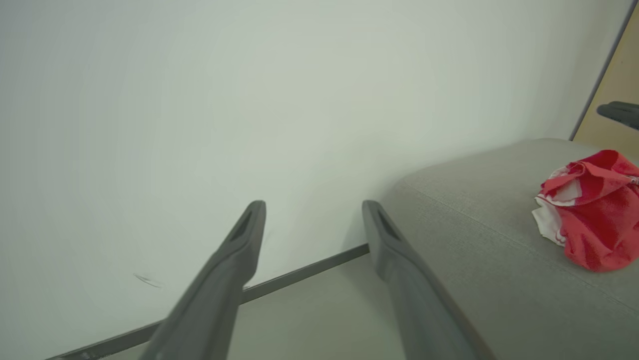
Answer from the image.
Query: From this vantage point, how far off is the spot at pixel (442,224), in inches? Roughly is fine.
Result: 20
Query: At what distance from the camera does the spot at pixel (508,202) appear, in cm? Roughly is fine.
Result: 47
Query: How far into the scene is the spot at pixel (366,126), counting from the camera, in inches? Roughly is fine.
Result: 23
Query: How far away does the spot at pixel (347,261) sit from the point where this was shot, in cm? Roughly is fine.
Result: 77
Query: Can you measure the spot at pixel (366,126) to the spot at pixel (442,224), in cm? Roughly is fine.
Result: 27
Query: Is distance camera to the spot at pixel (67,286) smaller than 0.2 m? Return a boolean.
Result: False
